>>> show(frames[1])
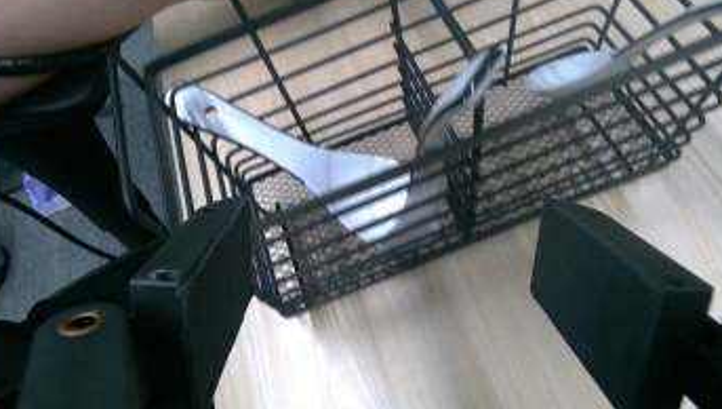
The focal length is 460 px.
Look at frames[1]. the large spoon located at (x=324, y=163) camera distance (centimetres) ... 20.8
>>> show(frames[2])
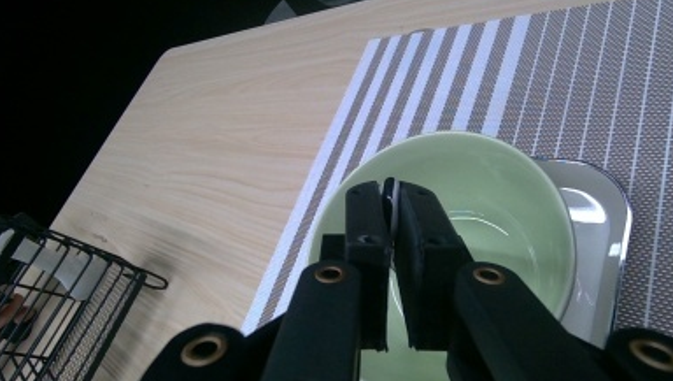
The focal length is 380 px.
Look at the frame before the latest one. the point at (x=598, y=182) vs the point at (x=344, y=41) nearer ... point at (x=598, y=182)
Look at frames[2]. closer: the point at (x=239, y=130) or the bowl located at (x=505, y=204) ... bowl located at (x=505, y=204)
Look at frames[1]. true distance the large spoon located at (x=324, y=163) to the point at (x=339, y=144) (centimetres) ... 8.2
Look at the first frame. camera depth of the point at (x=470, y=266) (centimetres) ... 24.5
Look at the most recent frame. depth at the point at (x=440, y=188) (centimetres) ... 20.7
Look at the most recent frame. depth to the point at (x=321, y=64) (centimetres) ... 40.6
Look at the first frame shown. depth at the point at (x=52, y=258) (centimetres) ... 110.9
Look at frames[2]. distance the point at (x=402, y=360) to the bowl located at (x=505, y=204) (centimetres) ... 9.1
